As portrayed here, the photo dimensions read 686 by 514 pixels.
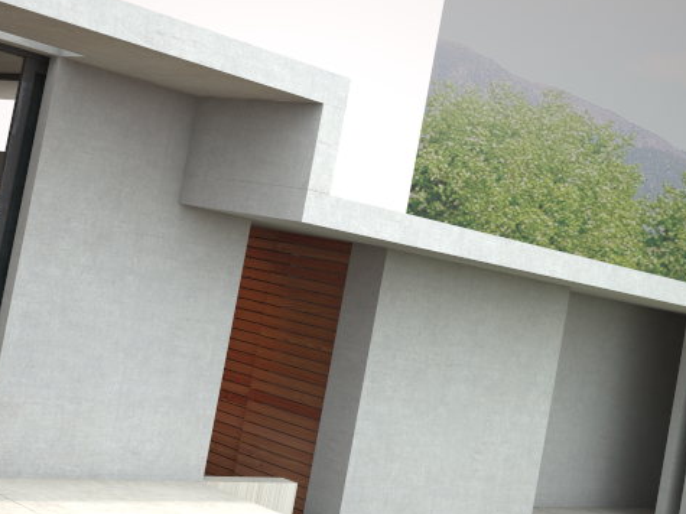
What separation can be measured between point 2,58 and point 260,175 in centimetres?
247

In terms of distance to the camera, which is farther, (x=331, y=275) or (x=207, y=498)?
(x=331, y=275)

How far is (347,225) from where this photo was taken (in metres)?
10.0

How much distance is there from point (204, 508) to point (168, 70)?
11.4ft

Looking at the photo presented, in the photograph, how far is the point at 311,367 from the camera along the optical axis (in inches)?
533

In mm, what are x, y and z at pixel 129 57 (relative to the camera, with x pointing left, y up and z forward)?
(1535, 1435, 9025)

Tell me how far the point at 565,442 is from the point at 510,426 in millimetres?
3837

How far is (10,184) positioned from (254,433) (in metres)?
5.16

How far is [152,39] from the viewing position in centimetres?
844

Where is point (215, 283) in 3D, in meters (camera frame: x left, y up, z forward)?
(1.11, -0.23, 11.12)

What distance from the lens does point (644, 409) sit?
19612 millimetres

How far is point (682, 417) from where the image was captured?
18121 mm

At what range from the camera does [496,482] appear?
1451 cm

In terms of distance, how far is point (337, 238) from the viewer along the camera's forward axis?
12897 millimetres

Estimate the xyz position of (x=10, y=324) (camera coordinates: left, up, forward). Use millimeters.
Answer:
(2540, -513, 9667)

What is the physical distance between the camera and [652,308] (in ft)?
63.7

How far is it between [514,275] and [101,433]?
561 cm

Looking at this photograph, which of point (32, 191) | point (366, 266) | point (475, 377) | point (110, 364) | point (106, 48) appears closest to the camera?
point (106, 48)

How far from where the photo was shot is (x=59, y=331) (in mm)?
10003

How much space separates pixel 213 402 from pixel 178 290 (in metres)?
1.12

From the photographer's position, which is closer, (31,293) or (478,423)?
(31,293)

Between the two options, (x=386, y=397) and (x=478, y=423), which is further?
(x=478, y=423)

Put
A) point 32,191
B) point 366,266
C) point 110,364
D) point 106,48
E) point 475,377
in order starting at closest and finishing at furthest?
point 106,48 < point 32,191 < point 110,364 < point 366,266 < point 475,377
